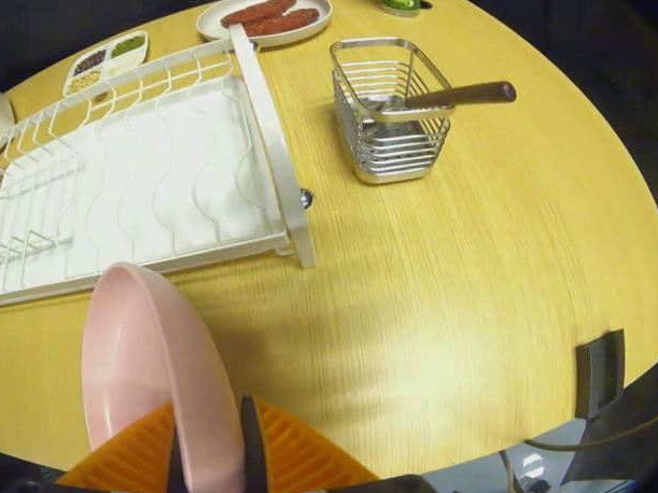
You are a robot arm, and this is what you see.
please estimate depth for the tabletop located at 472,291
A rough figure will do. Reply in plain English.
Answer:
Judging by eye, the tabletop located at 472,291 is 264 mm from the camera.
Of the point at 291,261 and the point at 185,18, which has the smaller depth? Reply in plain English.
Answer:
Weighing the point at 291,261 against the point at 185,18 for camera distance, the nearer is the point at 291,261.
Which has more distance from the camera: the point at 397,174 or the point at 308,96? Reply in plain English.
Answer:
Between the point at 308,96 and the point at 397,174, the greater distance from the camera belongs to the point at 308,96.
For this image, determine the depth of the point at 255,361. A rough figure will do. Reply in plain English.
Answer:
The distance from the camera to the point at 255,361 is 249 mm.
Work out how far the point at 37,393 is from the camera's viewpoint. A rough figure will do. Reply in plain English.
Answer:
The point at 37,393 is at a depth of 233 mm.
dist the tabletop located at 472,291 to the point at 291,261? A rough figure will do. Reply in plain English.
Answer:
Going straight from the tabletop located at 472,291 to the point at 291,261 covers 149 mm.
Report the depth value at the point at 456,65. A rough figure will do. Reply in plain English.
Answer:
From the lens, the point at 456,65 is about 377 mm away.
